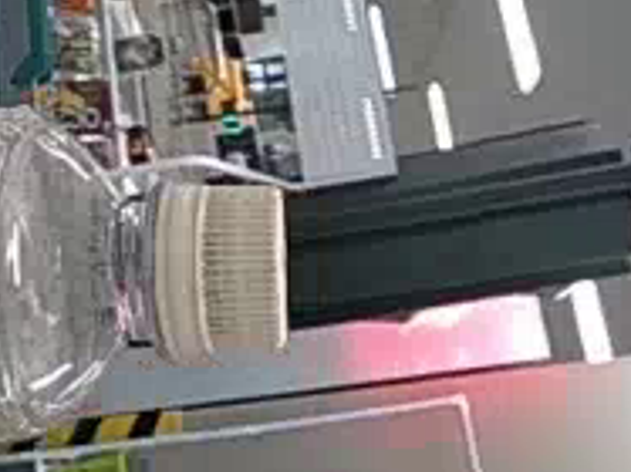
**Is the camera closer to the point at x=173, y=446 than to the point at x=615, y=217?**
no

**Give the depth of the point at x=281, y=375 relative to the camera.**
2.21 metres

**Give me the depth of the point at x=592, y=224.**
1.58 metres

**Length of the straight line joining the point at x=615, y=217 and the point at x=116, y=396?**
1.45 metres

